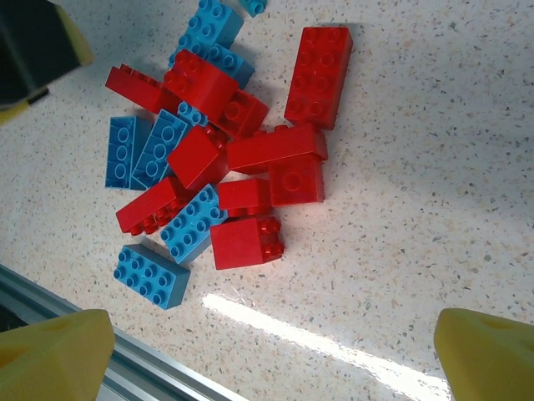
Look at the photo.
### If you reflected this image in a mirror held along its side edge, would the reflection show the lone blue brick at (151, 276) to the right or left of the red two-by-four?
Right.

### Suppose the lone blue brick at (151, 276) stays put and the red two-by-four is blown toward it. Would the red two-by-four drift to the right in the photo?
No.

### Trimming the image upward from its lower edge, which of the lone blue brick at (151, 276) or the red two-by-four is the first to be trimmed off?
The lone blue brick.

